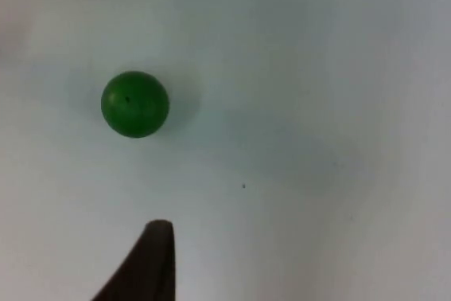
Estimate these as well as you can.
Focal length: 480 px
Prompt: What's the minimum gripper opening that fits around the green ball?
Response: 0.044 m, roughly.

